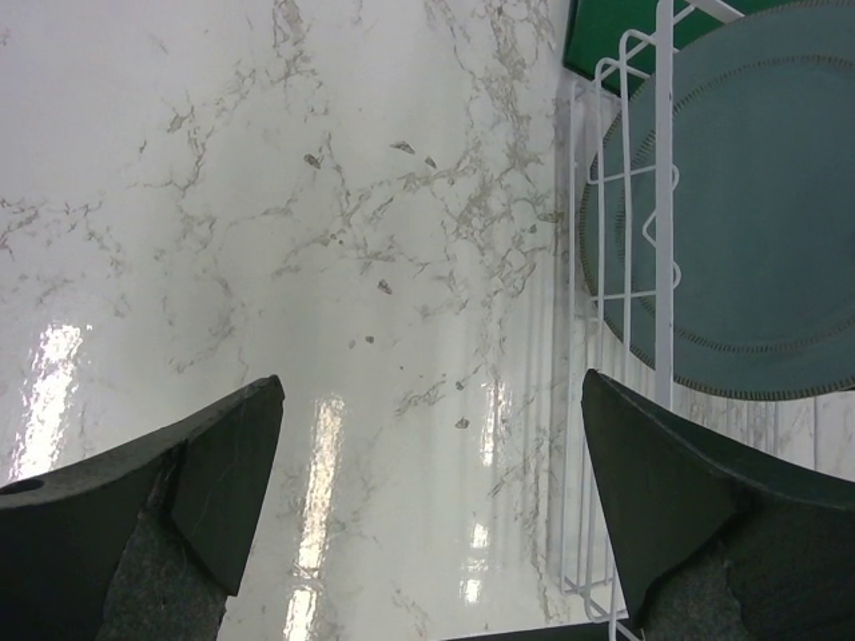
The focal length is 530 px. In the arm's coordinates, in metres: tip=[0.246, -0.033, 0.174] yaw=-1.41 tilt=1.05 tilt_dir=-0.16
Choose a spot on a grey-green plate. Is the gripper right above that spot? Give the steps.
Grey-green plate: pixel (764, 86)
Going straight down, the gripper lands at: (291, 379)
Offset right in the image ~ 0.242 m
Offset up in the image ~ 0.170 m
Image right, in the arm's axes = (cos(yaw), sin(yaw)) = (cos(-1.41), sin(-1.41)) = (0.160, -0.987)
Image up, in the arm's axes = (-sin(yaw), cos(yaw)) = (0.987, 0.160)
Move = offset right * image right + offset up * image up = 0.242 * (0.160, -0.987) + 0.170 * (0.987, 0.160) = (0.207, -0.212) m
New position = tip + move = (0.246, -0.033) + (0.207, -0.212) = (0.453, -0.245) m
Length of the move = sqrt(0.207**2 + (-0.212)**2) = 0.296 m
Lined up (within 0.02 m)? 0.296 >= 0.02, so no
